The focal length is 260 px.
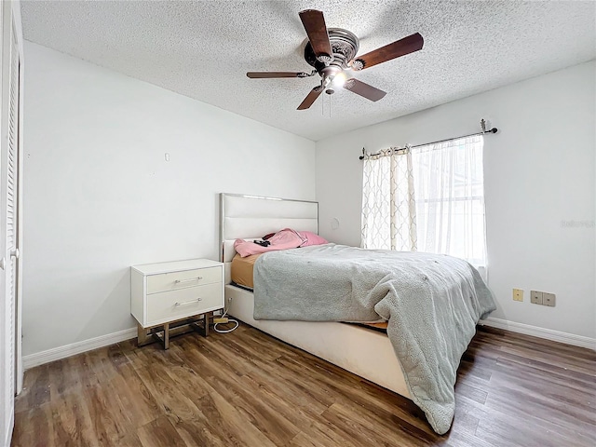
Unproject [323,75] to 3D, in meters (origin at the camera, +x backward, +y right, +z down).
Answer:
(-1.89, 0.18, -1.06)

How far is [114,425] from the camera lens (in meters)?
1.36

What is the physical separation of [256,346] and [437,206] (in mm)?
2408

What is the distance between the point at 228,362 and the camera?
196 centimetres

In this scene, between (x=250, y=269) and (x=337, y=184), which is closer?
(x=250, y=269)

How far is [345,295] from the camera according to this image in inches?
71.5

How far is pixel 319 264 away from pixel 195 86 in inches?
82.5

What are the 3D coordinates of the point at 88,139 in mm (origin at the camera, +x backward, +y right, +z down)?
(-2154, -1724, -692)

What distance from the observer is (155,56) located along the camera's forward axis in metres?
2.10

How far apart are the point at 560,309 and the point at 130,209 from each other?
153 inches

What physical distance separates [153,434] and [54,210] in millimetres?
1759

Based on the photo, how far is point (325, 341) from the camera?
1962 millimetres

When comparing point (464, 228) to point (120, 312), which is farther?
point (464, 228)

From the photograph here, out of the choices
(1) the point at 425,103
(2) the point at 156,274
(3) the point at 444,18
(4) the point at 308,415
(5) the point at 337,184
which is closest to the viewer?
(4) the point at 308,415

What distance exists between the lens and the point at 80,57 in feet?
6.94

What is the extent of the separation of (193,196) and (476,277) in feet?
9.55

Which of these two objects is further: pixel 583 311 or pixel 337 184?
pixel 337 184

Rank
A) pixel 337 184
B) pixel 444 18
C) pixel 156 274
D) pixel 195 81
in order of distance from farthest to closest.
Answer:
1. pixel 337 184
2. pixel 195 81
3. pixel 156 274
4. pixel 444 18

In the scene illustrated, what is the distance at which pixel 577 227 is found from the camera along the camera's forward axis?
2215mm

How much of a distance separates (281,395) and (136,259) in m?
1.75

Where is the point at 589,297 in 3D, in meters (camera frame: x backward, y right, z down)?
(-2.17, 2.40, 0.61)

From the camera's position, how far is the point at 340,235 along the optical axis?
3910 mm

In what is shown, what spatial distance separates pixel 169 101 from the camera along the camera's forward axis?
8.62 feet
